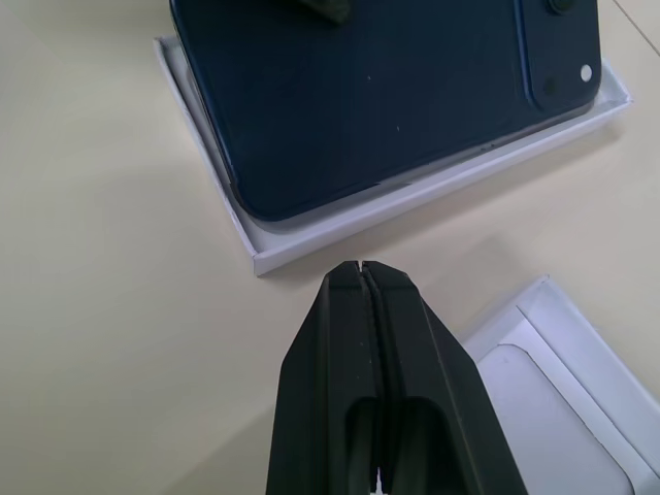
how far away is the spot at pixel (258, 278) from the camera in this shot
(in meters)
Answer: 0.139m.
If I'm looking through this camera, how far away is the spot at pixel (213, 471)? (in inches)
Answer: 4.7in.
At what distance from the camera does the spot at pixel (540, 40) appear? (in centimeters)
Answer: 16.6cm.
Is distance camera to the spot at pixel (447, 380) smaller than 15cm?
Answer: Yes.
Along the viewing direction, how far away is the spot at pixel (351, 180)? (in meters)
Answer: 0.149m.
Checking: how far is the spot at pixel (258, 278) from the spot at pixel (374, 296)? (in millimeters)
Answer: 69mm.
